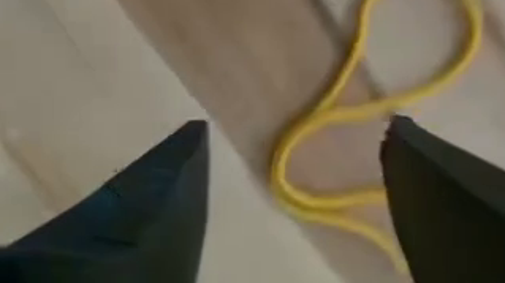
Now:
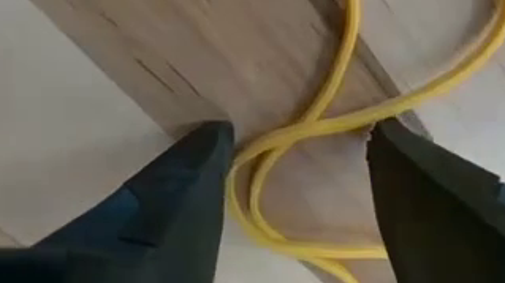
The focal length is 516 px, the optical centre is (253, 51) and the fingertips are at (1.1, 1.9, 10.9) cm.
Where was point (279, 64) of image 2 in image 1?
[300, 70]
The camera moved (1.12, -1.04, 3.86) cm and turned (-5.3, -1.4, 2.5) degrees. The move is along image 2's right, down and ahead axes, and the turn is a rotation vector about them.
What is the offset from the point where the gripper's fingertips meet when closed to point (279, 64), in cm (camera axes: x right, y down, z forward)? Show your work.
In image 1: (300, 70)
Lens distortion: small
With the camera's turn undone = (300, 70) rotated by (5.3, 1.4, -2.5) degrees = (313, 20)
Shift in y = 20 - 64 = -44 px
Pixels from centre = 20 - 51 = -31 px
Depth = (focal length × move down - pixels from centre × move ahead) / shift = (516 × (-1.04) - (-31) × 3.86) / (-44) = (-536.64 - (-119.66)) / (-44) = -416.98 / (-44) = 9.5 cm
Right of the camera = (x - centre x) × depth / focal length = (279 - 253) × 9.5 / 516 = 0.5 cm
Down from the camera = (y - centre y) × depth / focal length = (64 - 51) × 9.5 / 516 = 0.2 cm
From the fingertips = (right, down, depth) - fingertips = (0.5, 0.2, 9.5) - (1.1, 1.9, 10.9) = (-0.6, -1.7, -1.4) cm
Between the fingers? no
